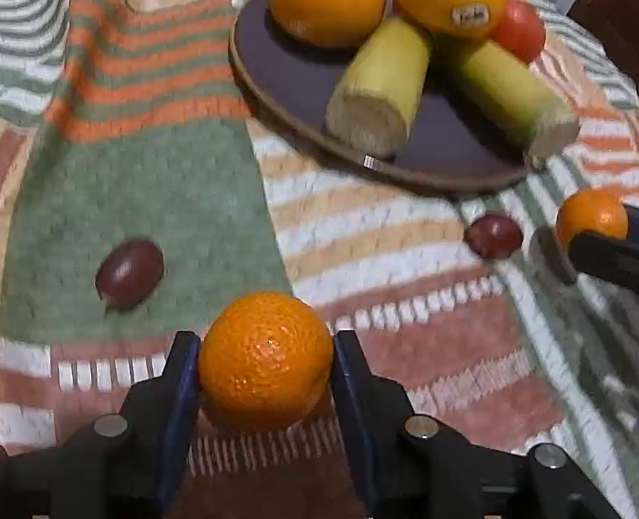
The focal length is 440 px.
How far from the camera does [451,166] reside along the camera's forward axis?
0.197 m

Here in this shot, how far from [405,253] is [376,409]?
94 mm

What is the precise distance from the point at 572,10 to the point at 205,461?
2442 millimetres

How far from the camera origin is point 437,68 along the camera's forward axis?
24.0 centimetres

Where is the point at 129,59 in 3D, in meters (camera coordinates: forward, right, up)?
(0.206, -0.103, 0.110)

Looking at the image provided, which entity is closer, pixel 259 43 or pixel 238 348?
pixel 238 348

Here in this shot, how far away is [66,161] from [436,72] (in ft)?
0.699

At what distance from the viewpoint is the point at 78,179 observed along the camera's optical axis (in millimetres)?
164

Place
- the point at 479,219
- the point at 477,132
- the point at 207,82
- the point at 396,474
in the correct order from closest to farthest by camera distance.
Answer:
the point at 396,474 → the point at 479,219 → the point at 207,82 → the point at 477,132

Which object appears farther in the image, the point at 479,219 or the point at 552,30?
the point at 552,30

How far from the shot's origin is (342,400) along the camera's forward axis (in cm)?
9.7

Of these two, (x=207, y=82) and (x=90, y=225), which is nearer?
(x=90, y=225)

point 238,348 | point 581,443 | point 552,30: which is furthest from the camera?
point 552,30

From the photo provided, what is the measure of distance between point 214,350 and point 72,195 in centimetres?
10.7

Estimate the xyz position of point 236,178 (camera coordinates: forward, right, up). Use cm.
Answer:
(18.1, -3.5, 3.4)

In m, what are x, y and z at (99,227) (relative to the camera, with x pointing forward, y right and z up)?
(0.156, -0.086, 0.012)

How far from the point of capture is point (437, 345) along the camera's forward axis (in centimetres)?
15.7

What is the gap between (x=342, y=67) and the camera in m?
0.230

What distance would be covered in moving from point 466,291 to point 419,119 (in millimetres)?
101

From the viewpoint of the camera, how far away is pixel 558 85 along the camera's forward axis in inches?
10.84

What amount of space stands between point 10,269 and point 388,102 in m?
0.153

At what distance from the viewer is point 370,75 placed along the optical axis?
0.166 metres

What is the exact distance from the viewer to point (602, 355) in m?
0.165
